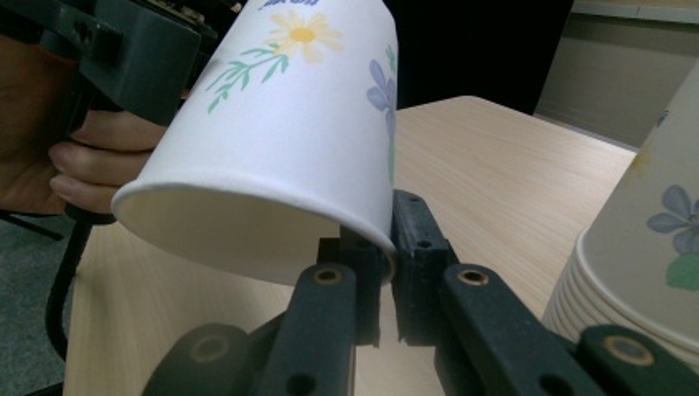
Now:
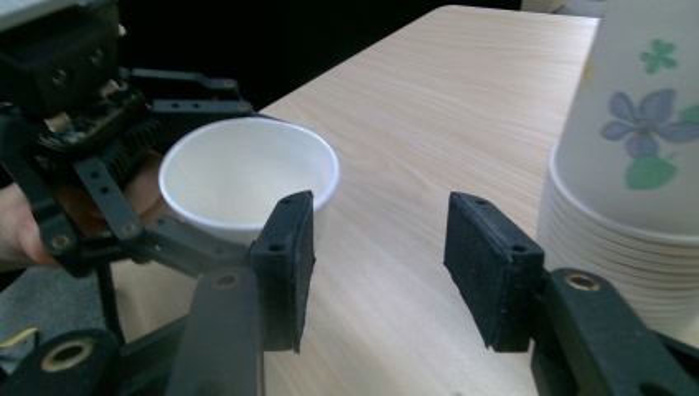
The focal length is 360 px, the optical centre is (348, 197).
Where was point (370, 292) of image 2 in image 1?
hidden
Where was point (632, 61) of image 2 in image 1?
[695, 159]
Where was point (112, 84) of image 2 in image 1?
moved
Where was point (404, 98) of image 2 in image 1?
[419, 164]
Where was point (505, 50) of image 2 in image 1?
[520, 147]
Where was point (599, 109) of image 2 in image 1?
[649, 200]
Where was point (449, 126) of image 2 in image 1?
[458, 199]
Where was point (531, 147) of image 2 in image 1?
[535, 239]
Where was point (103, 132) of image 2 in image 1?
moved
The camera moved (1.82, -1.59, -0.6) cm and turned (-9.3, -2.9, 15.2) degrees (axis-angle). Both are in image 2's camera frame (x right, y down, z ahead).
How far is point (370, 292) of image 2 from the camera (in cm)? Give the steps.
In image 1: hidden, so can't triangulate
Estimated depth ≈ 24.9 cm
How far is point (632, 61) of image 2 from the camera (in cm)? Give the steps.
In image 1: (695, 159)
Lens distortion: small
Without the rotation = (695, 159) rotated by (9.3, 2.9, -15.2) degrees = (719, -9)
Shift in x = 719 − 632 = 87 px
Pixels from centre = 719 − 348 = 371 px
Depth = (focal length × move right − pixels from centre × move ahead) / shift = (360 × 1.82 − 371 × (-0.6)) / 87 = (655.2 − (-222.6)) / 87 = 877.8 / 87 = 10.1 cm
